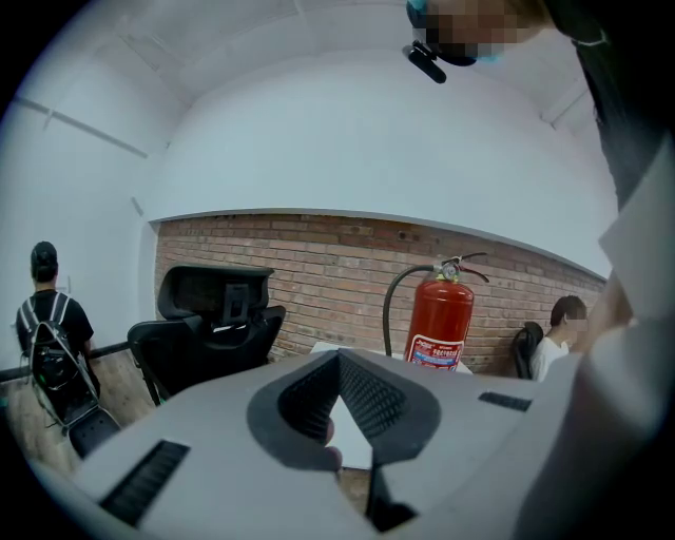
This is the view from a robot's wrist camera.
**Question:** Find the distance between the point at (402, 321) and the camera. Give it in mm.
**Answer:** About 783 mm

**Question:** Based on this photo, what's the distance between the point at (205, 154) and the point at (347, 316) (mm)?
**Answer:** About 1598 mm

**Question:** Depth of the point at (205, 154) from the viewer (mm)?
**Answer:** About 869 mm

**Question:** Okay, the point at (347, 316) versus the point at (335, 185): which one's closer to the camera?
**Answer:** The point at (335, 185)

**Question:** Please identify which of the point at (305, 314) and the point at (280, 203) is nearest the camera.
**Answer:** The point at (280, 203)

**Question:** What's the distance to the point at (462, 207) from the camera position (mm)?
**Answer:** About 606 mm

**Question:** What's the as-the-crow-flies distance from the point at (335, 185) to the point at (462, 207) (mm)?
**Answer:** About 613 mm

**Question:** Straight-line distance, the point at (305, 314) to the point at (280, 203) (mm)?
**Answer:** About 615 mm

